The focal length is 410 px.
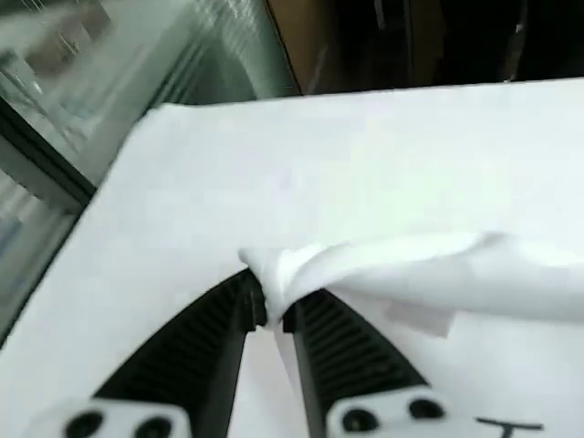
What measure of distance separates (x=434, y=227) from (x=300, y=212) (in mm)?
149

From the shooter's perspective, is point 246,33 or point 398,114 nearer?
point 398,114

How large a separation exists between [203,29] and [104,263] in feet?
2.361

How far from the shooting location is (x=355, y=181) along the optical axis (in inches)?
19.04

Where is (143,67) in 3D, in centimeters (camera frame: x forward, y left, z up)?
(80.5, 28.8, 29.6)

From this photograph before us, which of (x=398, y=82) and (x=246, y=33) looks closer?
(x=246, y=33)

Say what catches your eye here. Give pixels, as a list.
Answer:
- glass partition (109, 63)
- brown wooden panel (301, 46)

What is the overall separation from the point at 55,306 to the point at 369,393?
524mm

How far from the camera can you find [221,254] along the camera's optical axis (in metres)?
0.477

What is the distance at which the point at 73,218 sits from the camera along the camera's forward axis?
2.030 feet

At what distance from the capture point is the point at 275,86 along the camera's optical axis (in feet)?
4.745

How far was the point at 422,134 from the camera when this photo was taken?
498mm

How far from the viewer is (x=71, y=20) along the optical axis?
0.665 metres

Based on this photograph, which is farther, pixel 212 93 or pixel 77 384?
pixel 212 93

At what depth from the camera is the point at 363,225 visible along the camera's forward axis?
0.443 m

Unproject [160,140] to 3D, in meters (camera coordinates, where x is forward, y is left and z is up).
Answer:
(0.648, 0.206, 0.124)

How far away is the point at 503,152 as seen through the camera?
44.9 cm

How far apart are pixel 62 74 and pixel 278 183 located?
0.401 meters
